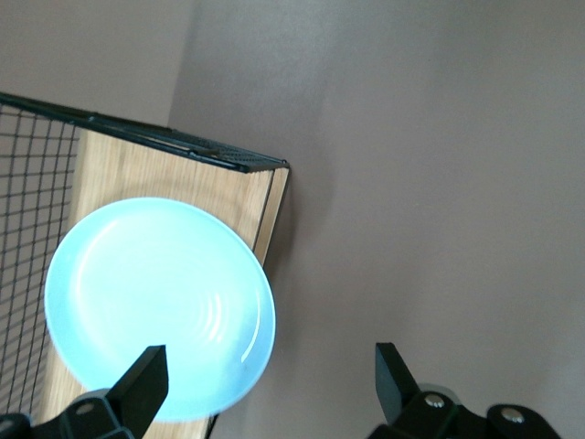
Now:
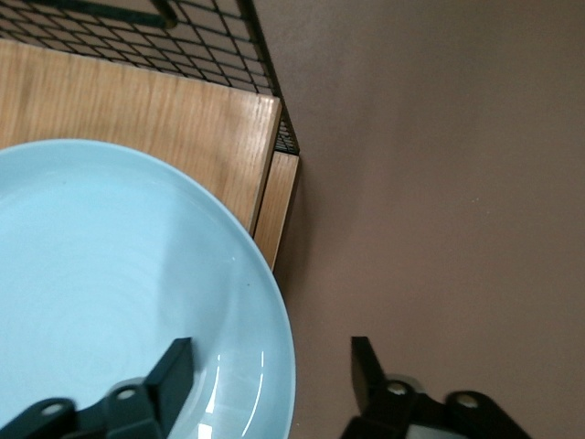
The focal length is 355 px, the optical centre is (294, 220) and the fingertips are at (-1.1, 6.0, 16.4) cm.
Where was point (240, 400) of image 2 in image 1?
[246, 334]
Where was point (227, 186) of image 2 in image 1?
[240, 220]
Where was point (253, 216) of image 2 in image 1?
[255, 237]
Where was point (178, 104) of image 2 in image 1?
[212, 172]
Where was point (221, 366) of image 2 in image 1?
[236, 316]
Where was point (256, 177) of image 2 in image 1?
[257, 216]
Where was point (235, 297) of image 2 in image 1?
[244, 282]
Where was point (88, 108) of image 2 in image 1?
[159, 170]
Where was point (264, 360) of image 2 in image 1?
[259, 314]
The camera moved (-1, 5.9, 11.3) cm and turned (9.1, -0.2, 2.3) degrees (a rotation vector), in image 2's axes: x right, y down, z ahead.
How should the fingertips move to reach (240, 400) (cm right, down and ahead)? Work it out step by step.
Match in image 1: (246, 334)
Lens distortion: small
Without the rotation = (246, 334) rotated by (-9.1, 0.2, -2.3) degrees = (250, 402)
Disparity in x = 250 - 240 = 10 px
Pixels from centre = 250 - 294 = -44 px
Depth = (focal length * move right - pixels from centre * move ahead) / disparity = (355 * (-1) - (-44) * 11.3) / 10 = (-355 - (-497.2)) / 10 = 142.2 / 10 = 14.2 cm
Right of the camera = (x - centre x) * depth / focal length = (240 - 294) * 14.2 / 355 = -2.2 cm
Down from the camera = (y - centre y) * depth / focal length = (400 - 220) * 14.2 / 355 = 7.2 cm
From the fingertips = (right, down, depth) - fingertips = (-2.2, 7.2, 14.2) - (-1.1, 6.0, 16.4) = (-1.1, 1.2, -2.2) cm
Between the fingers? yes
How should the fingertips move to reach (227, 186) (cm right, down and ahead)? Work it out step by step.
Match in image 1: (240, 220)
Lens distortion: small
Without the rotation = (240, 220) rotated by (-9.1, 0.2, -2.3) degrees = (242, 279)
Disparity in y = 279 - 186 = 93 px
Pixels from centre = 279 - 220 = 59 px
Depth = (focal length * move down - pixels from centre * move ahead) / disparity = (355 * 5.9 - 59 * 11.3) / 93 = (2094.5 - 666.7) / 93 = 1427.8 / 93 = 15.4 cm
Right of the camera = (x - centre x) * depth / focal length = (227 - 294) * 15.4 / 355 = -2.9 cm
Down from the camera = (y - centre y) * depth / focal length = (186 - 220) * 15.4 / 355 = -1.5 cm
From the fingertips = (right, down, depth) - fingertips = (-2.9, -1.5, 15.4) - (-1.1, 6.0, 16.4) = (-1.8, -7.5, -1.0) cm
Between the fingers? no
